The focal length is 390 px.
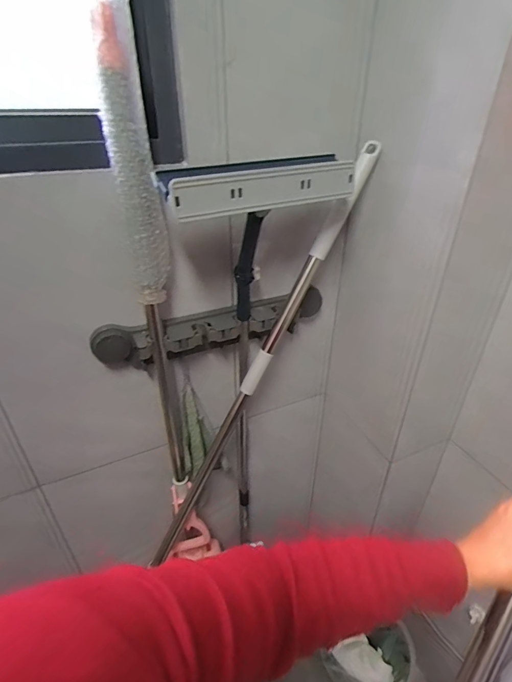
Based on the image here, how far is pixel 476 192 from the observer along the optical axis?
517mm

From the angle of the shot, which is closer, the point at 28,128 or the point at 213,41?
the point at 28,128

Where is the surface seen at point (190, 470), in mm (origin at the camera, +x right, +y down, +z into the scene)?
(-138, 275, 830)

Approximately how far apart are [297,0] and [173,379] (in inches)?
24.58

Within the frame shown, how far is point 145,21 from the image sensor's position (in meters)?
0.49

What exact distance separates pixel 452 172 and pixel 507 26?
0.15 m

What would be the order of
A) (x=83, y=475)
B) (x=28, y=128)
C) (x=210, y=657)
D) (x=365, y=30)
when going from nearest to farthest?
(x=210, y=657) → (x=28, y=128) → (x=365, y=30) → (x=83, y=475)

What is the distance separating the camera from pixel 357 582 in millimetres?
344

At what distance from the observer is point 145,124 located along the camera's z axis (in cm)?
52.0

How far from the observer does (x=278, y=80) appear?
60.6 centimetres

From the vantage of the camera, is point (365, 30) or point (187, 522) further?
point (187, 522)

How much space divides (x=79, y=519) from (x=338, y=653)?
84.6cm

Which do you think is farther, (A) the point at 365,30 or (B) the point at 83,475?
(B) the point at 83,475

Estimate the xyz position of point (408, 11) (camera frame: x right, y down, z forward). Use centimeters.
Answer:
(22.8, -49.3, 58.5)

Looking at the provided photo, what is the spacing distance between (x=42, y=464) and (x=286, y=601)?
0.63 m

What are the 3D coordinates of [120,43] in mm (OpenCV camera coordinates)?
(-164, -360, 472)

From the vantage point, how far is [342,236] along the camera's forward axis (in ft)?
2.50

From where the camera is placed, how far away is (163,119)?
0.55 meters

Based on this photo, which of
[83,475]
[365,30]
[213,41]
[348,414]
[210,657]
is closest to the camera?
[210,657]

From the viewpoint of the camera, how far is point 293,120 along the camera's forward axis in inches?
25.29

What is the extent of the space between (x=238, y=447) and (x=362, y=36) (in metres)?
0.81

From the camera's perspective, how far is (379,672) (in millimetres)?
1081

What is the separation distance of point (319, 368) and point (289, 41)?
0.62 m
